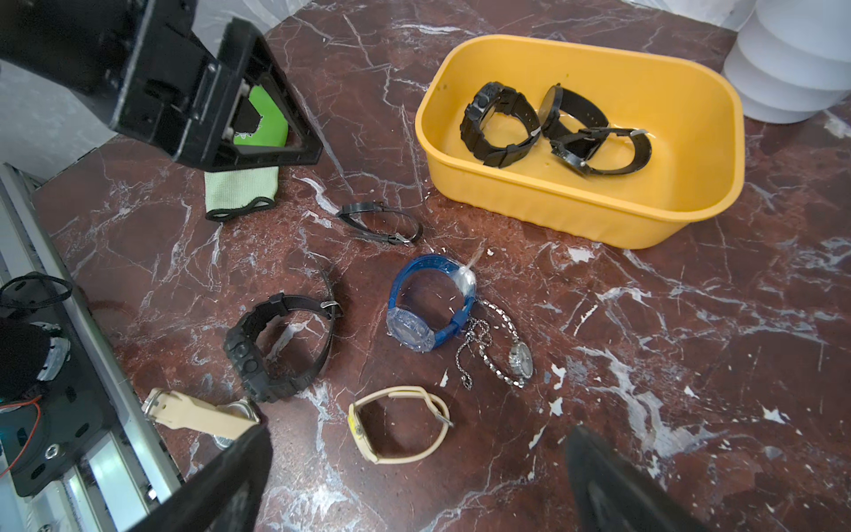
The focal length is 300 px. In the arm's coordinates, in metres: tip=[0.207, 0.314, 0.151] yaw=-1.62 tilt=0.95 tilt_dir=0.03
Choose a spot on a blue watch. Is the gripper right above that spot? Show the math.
Blue watch: pixel (409, 327)
Where the gripper would land: (437, 439)
Offset right in the image ≈ -0.018 m
Offset up in the image ≈ 0.066 m
Image right, in the arm's axes = (cos(yaw), sin(yaw)) = (cos(-1.62), sin(-1.62)) = (-0.049, -0.999)
Image up, in the arm's axes = (-sin(yaw), cos(yaw)) = (0.999, -0.049)
Move = offset right × image right + offset up × image up = -0.018 × (-0.049, -0.999) + 0.066 × (0.999, -0.049) = (0.067, 0.015) m
Target = tip + move = (0.207, 0.314) + (0.067, 0.015) = (0.274, 0.329) m
Length of the move = √(0.067² + 0.015²) = 0.069 m
Lined up (within 0.02 m)? 0.069 ≥ 0.02, so no
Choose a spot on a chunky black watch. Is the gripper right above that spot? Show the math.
Chunky black watch: pixel (497, 98)
Where the gripper would land: (437, 439)
Offset right in the image ≈ 0.069 m
Offset up in the image ≈ 0.283 m
Image right, in the arm's axes = (cos(yaw), sin(yaw)) = (cos(-1.62), sin(-1.62)) = (-0.049, -0.999)
Image up, in the arm's axes = (-sin(yaw), cos(yaw)) = (0.999, -0.049)
Move = offset right × image right + offset up × image up = 0.069 × (-0.049, -0.999) + 0.283 × (0.999, -0.049) = (0.279, -0.083) m
Target = tip + move = (0.207, 0.314) + (0.279, -0.083) = (0.486, 0.231) m
Length of the move = √(0.279² + (-0.083)²) = 0.291 m
Lined up (within 0.02 m)? 0.291 ≥ 0.02, so no
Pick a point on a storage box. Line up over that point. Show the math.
Storage box: pixel (660, 95)
Where the gripper would land: (437, 439)
Offset right in the image ≈ 0.216 m
Offset up in the image ≈ 0.267 m
Image right, in the arm's axes = (cos(yaw), sin(yaw)) = (cos(-1.62), sin(-1.62)) = (-0.049, -0.999)
Image up, in the arm's axes = (-sin(yaw), cos(yaw)) = (0.999, -0.049)
Move = offset right × image right + offset up × image up = 0.216 × (-0.049, -0.999) + 0.267 × (0.999, -0.049) = (0.256, -0.229) m
Target = tip + move = (0.207, 0.314) + (0.256, -0.229) = (0.463, 0.085) m
Length of the move = √(0.256² + (-0.229)²) = 0.343 m
Already lined up (within 0.02 m)? 0.343 ≥ 0.02, so no
